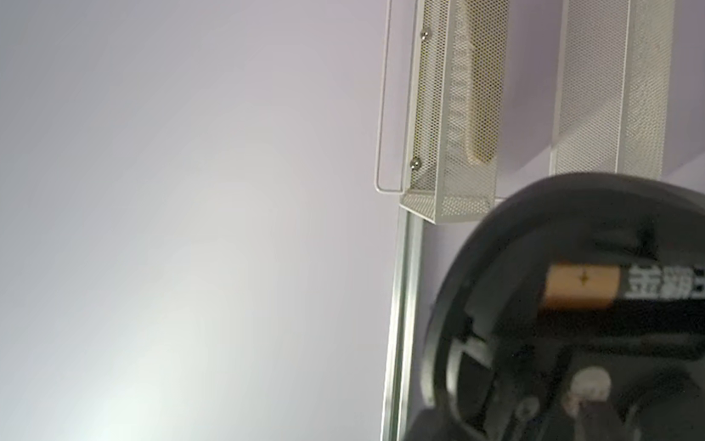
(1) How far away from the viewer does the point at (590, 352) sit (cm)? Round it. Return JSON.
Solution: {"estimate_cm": 10}
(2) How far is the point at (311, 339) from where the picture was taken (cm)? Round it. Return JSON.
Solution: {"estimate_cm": 76}
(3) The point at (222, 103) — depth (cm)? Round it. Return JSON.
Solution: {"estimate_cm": 73}
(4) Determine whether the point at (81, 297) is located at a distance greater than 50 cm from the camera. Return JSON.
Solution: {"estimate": true}
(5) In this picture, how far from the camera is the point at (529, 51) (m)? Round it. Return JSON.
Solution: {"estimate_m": 0.64}
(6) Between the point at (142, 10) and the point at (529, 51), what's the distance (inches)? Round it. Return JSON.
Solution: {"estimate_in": 18}
